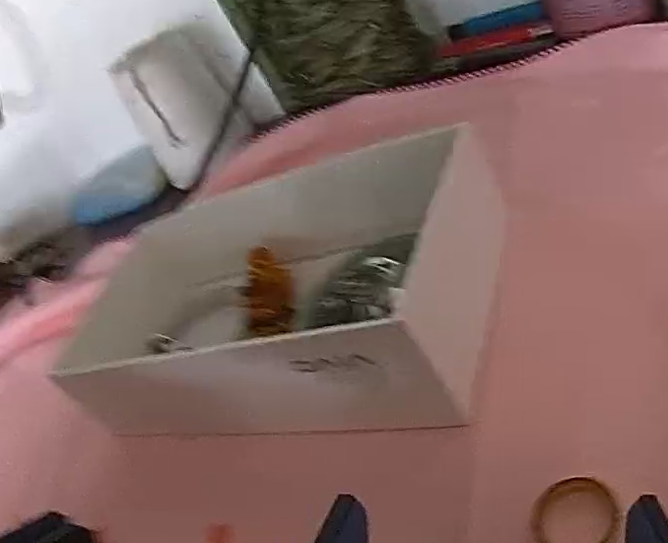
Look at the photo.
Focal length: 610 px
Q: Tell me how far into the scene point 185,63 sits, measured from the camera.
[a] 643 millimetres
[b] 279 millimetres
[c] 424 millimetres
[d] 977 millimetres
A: c
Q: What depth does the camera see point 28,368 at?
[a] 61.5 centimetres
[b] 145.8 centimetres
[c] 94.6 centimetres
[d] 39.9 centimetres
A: d
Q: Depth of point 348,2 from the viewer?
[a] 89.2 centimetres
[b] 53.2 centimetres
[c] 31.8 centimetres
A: c
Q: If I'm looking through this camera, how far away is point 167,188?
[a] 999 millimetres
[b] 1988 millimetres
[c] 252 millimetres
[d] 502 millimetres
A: d
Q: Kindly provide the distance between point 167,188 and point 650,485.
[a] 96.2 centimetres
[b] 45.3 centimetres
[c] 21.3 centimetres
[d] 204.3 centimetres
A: b
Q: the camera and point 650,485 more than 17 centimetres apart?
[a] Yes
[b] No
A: b
